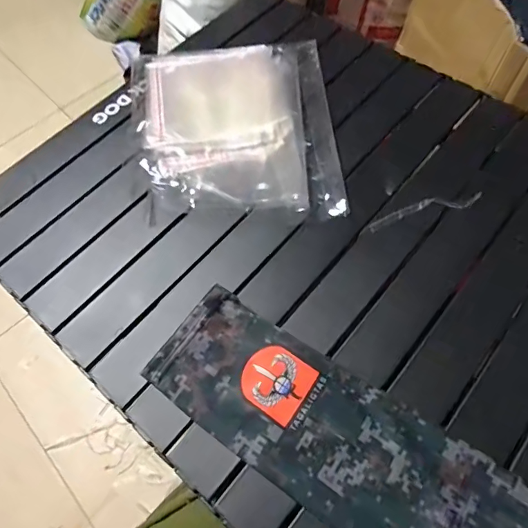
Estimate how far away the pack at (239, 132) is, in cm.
53.7
